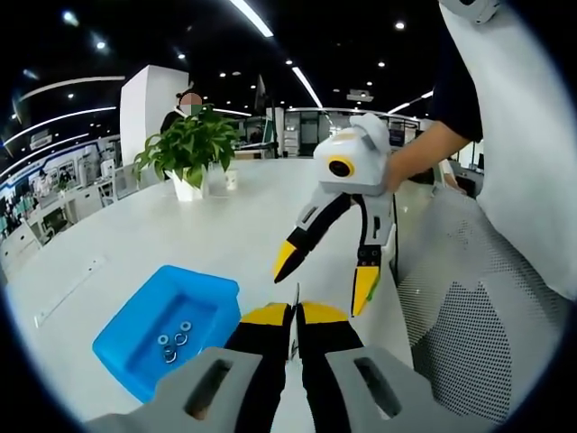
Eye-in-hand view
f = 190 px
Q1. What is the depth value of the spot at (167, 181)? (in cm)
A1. That's 101.8 cm.

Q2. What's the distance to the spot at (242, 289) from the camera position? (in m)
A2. Looks like 0.254 m.

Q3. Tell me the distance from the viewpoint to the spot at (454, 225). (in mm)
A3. That's 195 mm.

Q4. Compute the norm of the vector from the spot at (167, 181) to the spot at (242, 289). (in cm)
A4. They're about 110.8 cm apart.

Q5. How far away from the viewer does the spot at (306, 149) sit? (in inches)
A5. Close to 216.4 in.

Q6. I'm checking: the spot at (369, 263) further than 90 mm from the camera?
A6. Yes

